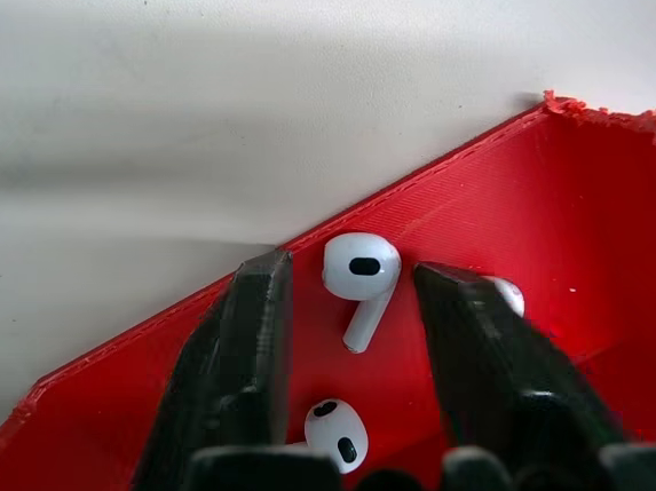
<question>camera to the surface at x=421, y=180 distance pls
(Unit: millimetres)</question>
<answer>104 mm.</answer>
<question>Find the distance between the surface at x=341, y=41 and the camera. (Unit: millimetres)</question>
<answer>93 mm.</answer>
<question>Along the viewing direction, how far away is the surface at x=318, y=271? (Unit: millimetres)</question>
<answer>110 mm.</answer>
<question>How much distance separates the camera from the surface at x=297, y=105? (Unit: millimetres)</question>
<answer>96 mm.</answer>
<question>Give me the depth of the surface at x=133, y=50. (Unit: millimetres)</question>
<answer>90 mm.</answer>
